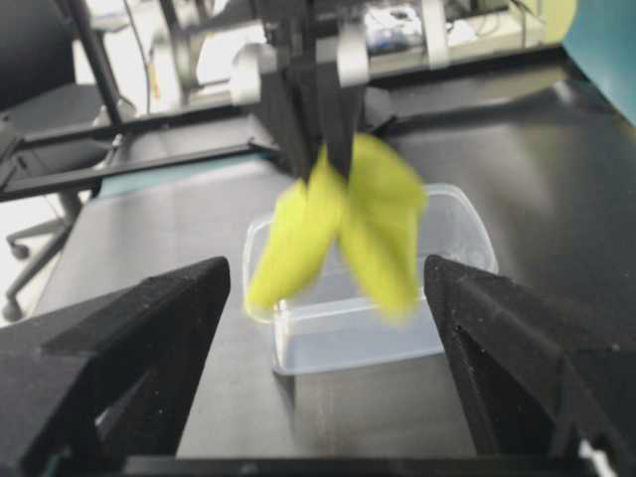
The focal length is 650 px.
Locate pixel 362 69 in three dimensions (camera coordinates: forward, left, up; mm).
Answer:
(277, -21, 77)

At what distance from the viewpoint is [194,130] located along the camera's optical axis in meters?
0.902

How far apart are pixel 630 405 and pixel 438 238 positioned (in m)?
0.526

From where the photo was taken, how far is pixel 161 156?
86.2 centimetres

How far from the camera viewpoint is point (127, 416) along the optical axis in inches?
4.77

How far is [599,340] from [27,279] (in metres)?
1.808

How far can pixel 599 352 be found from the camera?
0.276 ft

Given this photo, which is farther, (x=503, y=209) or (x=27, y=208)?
(x=27, y=208)

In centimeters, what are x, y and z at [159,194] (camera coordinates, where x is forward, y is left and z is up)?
(77.7, 18.6, 6.4)

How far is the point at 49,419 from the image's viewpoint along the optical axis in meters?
0.079

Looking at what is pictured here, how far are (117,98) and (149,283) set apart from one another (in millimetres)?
896

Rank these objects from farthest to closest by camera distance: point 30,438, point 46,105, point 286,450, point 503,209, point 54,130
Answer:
point 46,105, point 54,130, point 503,209, point 286,450, point 30,438

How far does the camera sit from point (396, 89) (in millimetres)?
910

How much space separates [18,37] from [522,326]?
5.804 feet

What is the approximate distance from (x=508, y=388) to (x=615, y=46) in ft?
2.620

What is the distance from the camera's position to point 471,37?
117.3 centimetres

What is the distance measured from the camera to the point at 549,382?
0.279 feet

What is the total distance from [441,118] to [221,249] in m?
0.337

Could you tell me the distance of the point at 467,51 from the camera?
3.808ft

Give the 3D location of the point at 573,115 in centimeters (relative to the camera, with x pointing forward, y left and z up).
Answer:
(77.4, -31.2, 15.8)

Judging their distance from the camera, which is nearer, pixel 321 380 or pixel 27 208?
pixel 321 380

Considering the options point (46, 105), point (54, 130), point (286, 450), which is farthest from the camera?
point (46, 105)

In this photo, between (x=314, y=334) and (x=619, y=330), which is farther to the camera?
(x=314, y=334)
